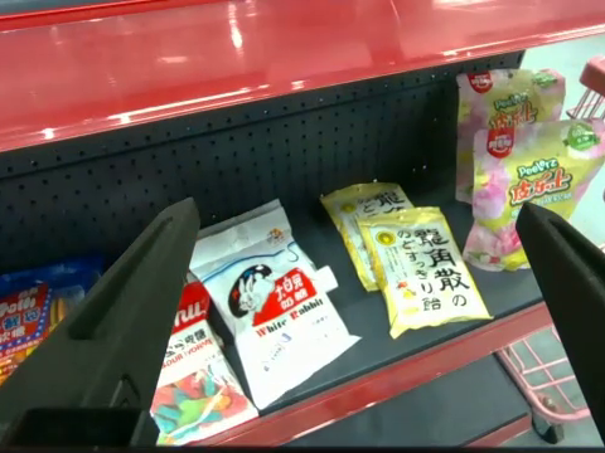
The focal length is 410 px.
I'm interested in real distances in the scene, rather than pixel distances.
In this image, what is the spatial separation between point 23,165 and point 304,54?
43.0 cm

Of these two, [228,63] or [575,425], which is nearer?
[228,63]

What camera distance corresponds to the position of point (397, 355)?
484mm

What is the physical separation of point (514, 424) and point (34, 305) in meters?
0.847

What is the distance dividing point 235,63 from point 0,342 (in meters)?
0.482

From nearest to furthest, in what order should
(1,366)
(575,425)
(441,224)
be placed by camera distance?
1. (1,366)
2. (441,224)
3. (575,425)

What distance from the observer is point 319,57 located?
0.166m

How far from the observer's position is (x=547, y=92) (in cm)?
58.1

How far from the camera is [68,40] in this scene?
0.472ft

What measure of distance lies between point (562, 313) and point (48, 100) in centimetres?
17.3

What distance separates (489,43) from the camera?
183 millimetres

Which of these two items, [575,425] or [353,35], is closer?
[353,35]

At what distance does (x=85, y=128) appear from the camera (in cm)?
15.3

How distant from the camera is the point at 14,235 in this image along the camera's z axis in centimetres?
51.3

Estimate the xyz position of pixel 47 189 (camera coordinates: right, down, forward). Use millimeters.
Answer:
(-292, -42, 494)

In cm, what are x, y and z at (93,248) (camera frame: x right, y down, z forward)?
(-27.2, 2.9, 55.9)

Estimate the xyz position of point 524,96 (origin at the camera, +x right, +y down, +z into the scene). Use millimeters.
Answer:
(323, -189, 579)

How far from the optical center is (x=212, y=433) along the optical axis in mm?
432

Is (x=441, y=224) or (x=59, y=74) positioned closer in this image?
(x=59, y=74)

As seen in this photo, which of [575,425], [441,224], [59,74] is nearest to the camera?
[59,74]

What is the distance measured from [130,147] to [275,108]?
17.9 cm

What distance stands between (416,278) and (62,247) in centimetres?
45.3

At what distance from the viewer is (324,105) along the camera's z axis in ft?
1.804
